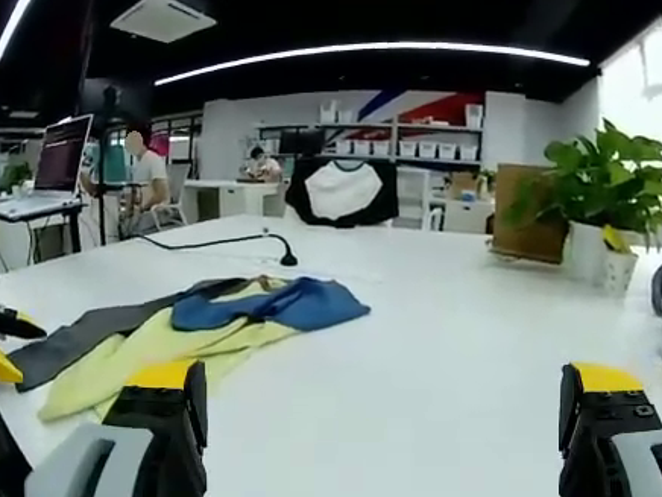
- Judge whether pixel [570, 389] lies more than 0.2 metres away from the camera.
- No.
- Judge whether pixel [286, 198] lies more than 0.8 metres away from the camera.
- Yes.
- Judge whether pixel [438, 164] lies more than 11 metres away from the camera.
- No.
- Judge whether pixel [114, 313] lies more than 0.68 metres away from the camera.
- No.
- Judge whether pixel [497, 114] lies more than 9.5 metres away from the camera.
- No.
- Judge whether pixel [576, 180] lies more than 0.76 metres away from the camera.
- No.
